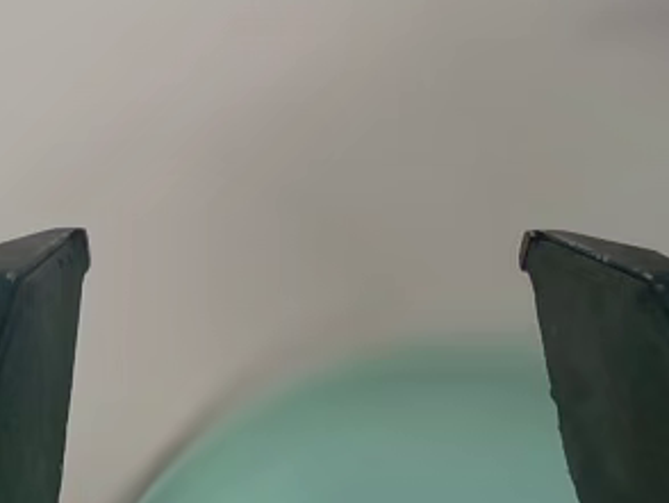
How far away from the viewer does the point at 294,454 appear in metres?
0.226

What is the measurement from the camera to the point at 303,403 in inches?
9.06

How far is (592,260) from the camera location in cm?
9.1

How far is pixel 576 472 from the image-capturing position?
9.5 cm

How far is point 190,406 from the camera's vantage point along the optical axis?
236mm
